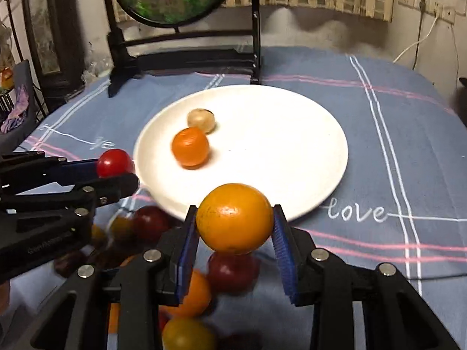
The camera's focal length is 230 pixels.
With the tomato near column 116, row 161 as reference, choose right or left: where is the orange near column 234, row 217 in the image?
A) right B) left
A) right
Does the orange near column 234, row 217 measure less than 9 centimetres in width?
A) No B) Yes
B) Yes
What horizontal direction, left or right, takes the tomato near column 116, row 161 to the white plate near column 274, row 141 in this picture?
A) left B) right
B) right
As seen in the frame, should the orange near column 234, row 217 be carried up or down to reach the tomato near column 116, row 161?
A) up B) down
A) up
